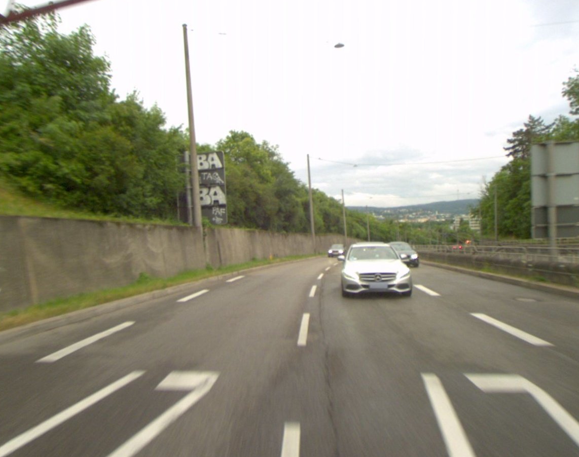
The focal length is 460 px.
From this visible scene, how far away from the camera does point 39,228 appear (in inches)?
412

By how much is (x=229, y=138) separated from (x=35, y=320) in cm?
4227

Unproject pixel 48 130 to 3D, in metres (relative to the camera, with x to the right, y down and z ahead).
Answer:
(-7.86, -3.15, 14.80)

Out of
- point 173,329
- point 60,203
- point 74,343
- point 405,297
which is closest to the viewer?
point 74,343

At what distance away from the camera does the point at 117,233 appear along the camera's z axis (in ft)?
45.8

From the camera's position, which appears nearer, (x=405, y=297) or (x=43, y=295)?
(x=43, y=295)

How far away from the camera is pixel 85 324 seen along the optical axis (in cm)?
924

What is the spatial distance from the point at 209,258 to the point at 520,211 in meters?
60.0

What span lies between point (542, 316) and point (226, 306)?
23.4ft

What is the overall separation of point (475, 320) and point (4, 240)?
972 centimetres

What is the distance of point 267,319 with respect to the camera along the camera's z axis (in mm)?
9767

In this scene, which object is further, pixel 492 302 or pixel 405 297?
pixel 405 297

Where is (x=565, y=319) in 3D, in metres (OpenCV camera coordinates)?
(5.52, 1.84, 9.46)

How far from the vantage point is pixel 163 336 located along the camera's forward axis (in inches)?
317

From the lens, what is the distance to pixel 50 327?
27.3 feet

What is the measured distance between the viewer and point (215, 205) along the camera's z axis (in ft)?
77.9

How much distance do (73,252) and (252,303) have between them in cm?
479

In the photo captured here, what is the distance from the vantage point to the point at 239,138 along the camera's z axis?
50.3m

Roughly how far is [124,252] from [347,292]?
6.95m

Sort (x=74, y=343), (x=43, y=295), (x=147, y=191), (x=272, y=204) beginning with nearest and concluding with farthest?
(x=74, y=343), (x=43, y=295), (x=147, y=191), (x=272, y=204)

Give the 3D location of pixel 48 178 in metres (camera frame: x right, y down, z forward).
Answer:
(-8.50, -1.73, 15.92)

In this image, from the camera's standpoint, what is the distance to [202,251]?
69.4 ft

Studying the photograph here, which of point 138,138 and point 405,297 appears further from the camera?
point 138,138
